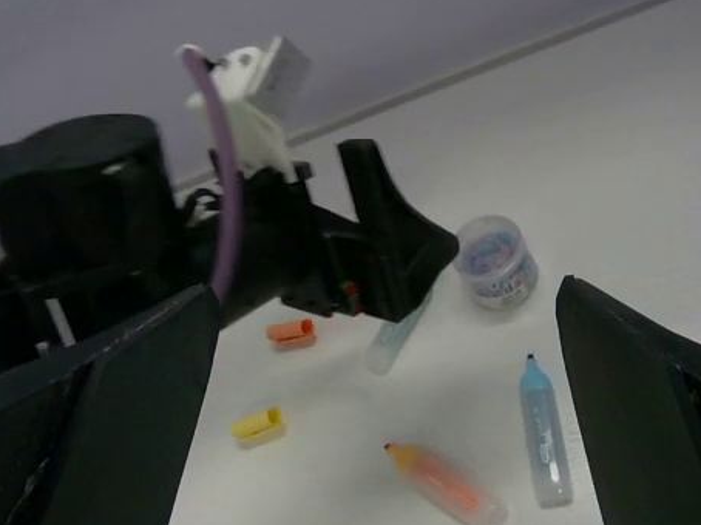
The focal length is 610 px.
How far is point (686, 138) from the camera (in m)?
0.525
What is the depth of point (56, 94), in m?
0.724
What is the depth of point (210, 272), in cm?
28.2
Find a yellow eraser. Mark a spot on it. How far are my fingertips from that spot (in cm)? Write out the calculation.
Where the fingertips would meet: at (386, 296), depth ≈ 14.9 cm
Yellow eraser: at (261, 428), depth ≈ 50.5 cm
Ahead = object depth - fingertip depth = 50.5 - 14.9 = 35.6 cm
Right of the fingertips ≈ -11.6 cm
Down from the fingertips ≈ 15.6 cm
Distance = sqrt(ahead^2 + right^2 + down^2) = sqrt(35.6^2 + (-11.6)^2 + 15.6^2) = 40.6 cm
